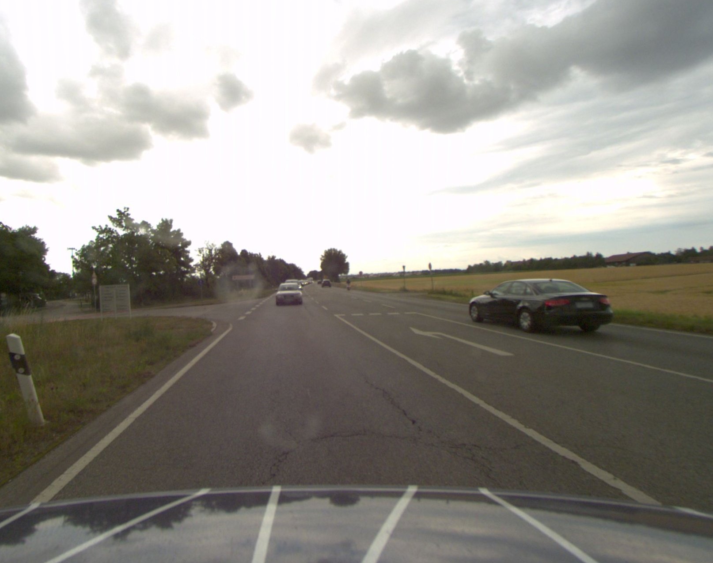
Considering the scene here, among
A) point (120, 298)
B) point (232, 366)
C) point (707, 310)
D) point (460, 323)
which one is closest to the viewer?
point (232, 366)

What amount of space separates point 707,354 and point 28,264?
2313 inches

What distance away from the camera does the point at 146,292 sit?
126 feet

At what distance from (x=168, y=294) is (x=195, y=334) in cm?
3471

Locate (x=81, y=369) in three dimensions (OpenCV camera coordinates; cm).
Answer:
(-596, 190, 768)

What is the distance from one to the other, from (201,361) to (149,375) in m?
1.54

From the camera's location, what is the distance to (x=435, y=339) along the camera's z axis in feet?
37.6

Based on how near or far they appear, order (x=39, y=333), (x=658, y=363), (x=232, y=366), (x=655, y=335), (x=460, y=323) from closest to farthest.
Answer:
1. (x=232, y=366)
2. (x=658, y=363)
3. (x=655, y=335)
4. (x=39, y=333)
5. (x=460, y=323)

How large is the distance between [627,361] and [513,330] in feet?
14.7

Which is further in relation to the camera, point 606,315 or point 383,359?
point 606,315

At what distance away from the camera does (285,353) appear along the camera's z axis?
30.2 ft

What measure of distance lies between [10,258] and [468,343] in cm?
5626

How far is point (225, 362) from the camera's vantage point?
321 inches

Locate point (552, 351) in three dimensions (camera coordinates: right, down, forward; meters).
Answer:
(4.03, 1.52, 9.68)

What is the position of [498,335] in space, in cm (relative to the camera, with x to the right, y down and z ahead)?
(374, 152, 1219)

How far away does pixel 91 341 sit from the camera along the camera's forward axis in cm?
1021

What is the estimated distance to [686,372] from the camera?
7.87 metres

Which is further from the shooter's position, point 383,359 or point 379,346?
point 379,346

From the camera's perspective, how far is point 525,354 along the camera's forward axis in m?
9.43

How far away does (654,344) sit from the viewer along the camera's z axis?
10735 mm

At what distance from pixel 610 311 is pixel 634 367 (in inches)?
59.4

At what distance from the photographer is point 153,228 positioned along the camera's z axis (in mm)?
38803

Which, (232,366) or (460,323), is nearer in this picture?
(232,366)
